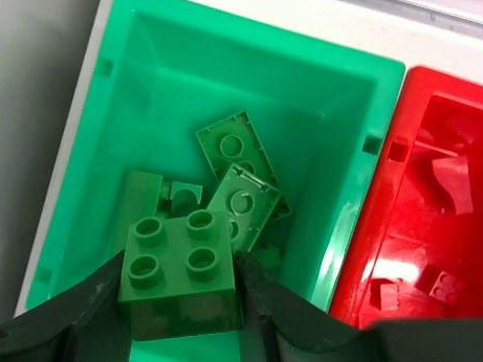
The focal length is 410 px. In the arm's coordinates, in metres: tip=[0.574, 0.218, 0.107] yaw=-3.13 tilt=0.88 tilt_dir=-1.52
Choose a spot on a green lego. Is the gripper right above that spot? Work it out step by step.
Green lego: pixel (178, 280)
Spot straight below the gripper: (184, 258)
Offset right in the image ≈ 0.001 m
Offset up in the image ≈ -0.003 m
Image right, in the arm's axes = (cos(yaw), sin(yaw)) = (cos(-3.13), sin(-3.13)) = (-1.000, -0.012)
Image up, in the arm's axes = (-sin(yaw), cos(yaw)) = (0.012, -1.000)
Move = offset right * image right + offset up * image up = 0.001 * (-1.000, -0.012) + (-0.003) * (0.012, -1.000) = (-0.001, 0.003) m
New position = tip + move = (0.574, 0.218) + (-0.001, 0.003) = (0.573, 0.221) m
Length of the move = sqrt((-0.001)^2 + 0.003^2) = 0.003 m
Lined up (within 0.02 m)? 0.003 < 0.02, so yes
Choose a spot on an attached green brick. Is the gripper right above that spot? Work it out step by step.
Attached green brick: pixel (243, 195)
Spot straight below the gripper: (184, 258)
Offset right in the image ≈ 0.024 m
Offset up in the image ≈ 0.026 m
Image right, in the arm's axes = (cos(yaw), sin(yaw)) = (cos(-3.13), sin(-3.13)) = (-1.000, -0.012)
Image up, in the arm's axes = (-sin(yaw), cos(yaw)) = (0.012, -1.000)
Move = offset right * image right + offset up * image up = 0.024 * (-1.000, -0.012) + 0.026 * (0.012, -1.000) = (-0.024, -0.026) m
New position = tip + move = (0.574, 0.218) + (-0.024, -0.026) = (0.550, 0.192) m
Length of the move = sqrt((-0.024)^2 + (-0.026)^2) = 0.035 m
Lined up (within 0.02 m)? 0.035 >= 0.02, so no
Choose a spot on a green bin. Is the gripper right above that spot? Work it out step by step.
Green bin: pixel (182, 64)
Spot straight below the gripper: (184, 258)
Offset right in the image ≈ -0.007 m
Offset up in the image ≈ 0.095 m
Image right, in the arm's axes = (cos(yaw), sin(yaw)) = (cos(-3.13), sin(-3.13)) = (-1.000, -0.012)
Image up, in the arm's axes = (-sin(yaw), cos(yaw)) = (0.012, -1.000)
Move = offset right * image right + offset up * image up = -0.007 * (-1.000, -0.012) + 0.095 * (0.012, -1.000) = (0.008, -0.095) m
New position = tip + move = (0.574, 0.218) + (0.008, -0.095) = (0.582, 0.123) m
Length of the move = sqrt(0.008^2 + (-0.095)^2) = 0.095 m
Lined up (within 0.02 m)? 0.095 >= 0.02, so no
